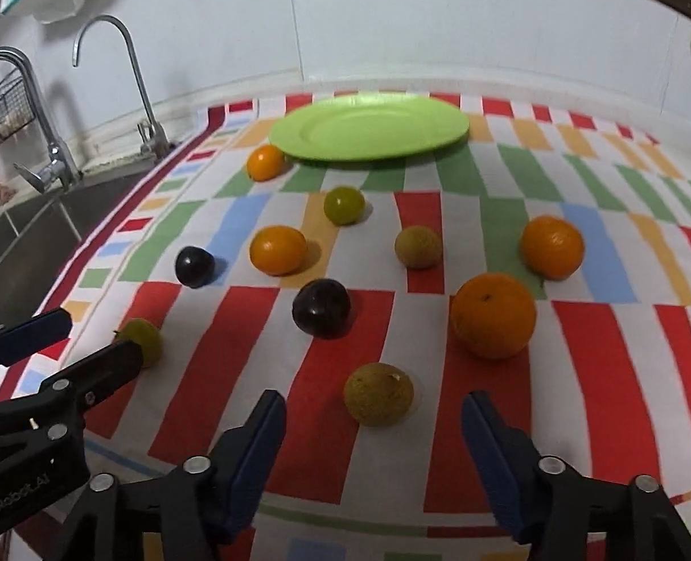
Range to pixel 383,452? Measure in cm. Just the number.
13.4

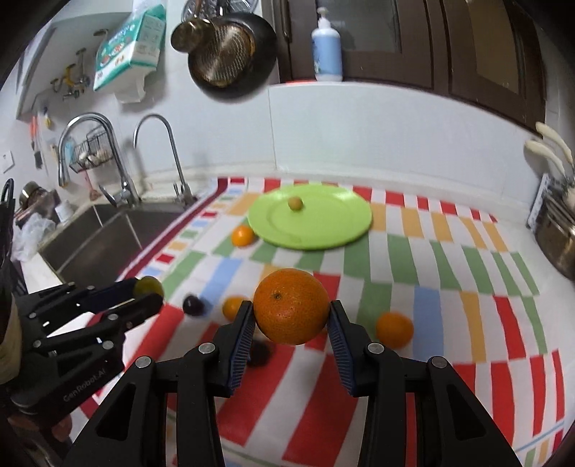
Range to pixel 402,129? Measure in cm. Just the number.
36.9

